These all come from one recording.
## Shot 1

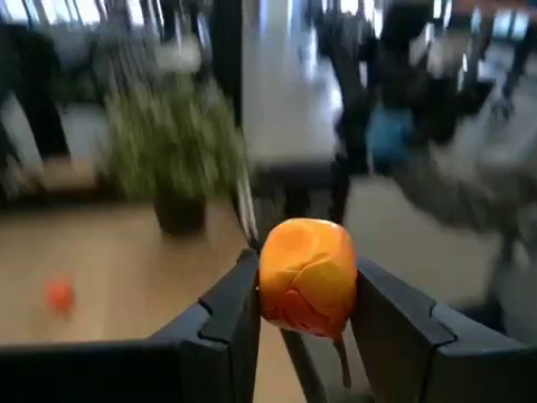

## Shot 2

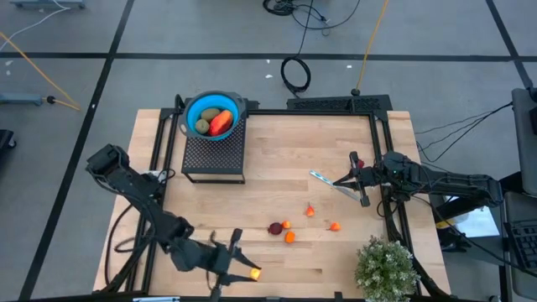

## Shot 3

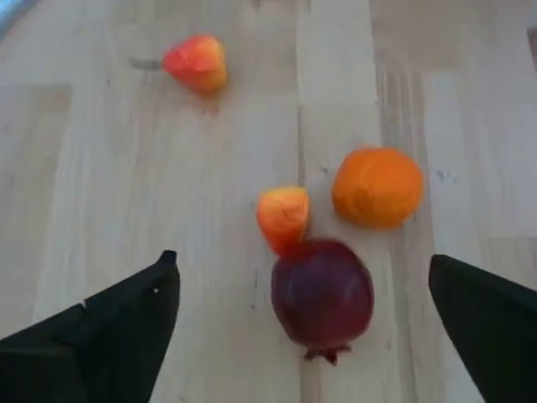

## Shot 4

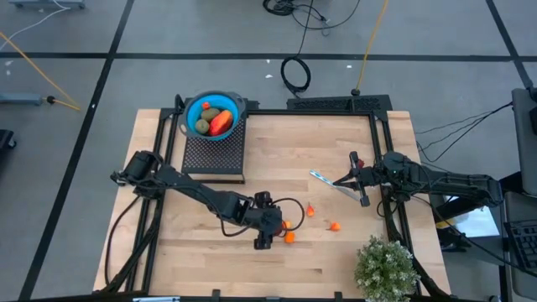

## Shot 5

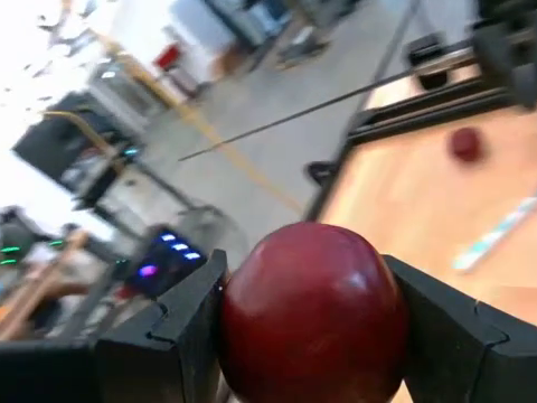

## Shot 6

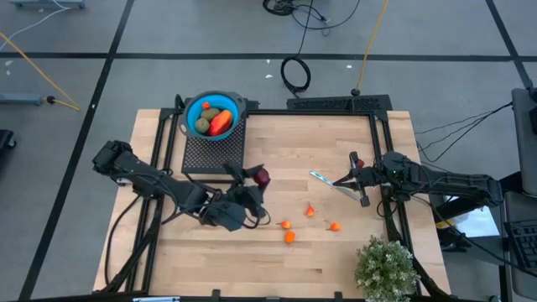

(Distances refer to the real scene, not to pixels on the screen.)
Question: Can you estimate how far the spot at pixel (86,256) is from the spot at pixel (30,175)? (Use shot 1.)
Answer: 25.0 centimetres

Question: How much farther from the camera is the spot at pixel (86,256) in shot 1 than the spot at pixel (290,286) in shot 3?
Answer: 34.1 centimetres

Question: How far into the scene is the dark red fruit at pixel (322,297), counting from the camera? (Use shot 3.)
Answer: 14.0 centimetres

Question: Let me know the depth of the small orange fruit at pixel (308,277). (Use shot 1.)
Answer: 8.7 centimetres

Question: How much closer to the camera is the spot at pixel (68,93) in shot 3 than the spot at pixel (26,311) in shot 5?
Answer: 190.7 centimetres

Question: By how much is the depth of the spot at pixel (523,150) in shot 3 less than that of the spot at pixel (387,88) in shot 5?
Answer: 60.0 centimetres

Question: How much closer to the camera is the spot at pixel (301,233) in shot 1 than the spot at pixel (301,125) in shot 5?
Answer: 320.6 centimetres

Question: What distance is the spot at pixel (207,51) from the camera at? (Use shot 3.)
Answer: 19.9 centimetres

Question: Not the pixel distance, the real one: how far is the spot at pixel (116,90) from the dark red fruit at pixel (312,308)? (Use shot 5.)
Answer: 521.2 centimetres

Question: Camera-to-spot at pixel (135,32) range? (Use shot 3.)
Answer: 23.4 centimetres

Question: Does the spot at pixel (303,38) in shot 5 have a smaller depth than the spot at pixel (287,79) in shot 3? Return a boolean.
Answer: false

